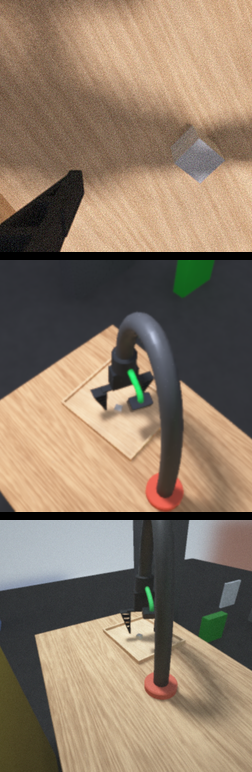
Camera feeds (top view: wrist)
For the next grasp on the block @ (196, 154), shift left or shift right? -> right
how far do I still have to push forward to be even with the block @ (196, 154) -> 0.007 m
